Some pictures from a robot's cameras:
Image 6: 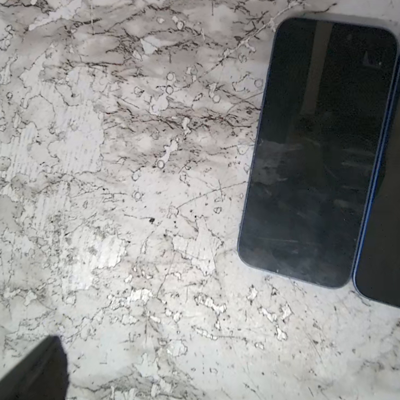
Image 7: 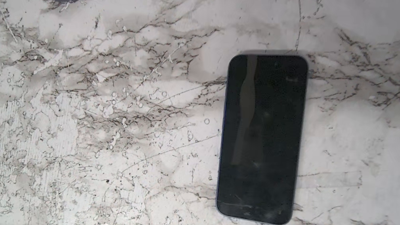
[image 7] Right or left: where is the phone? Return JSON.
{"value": "right"}

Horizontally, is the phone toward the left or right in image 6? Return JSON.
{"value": "right"}

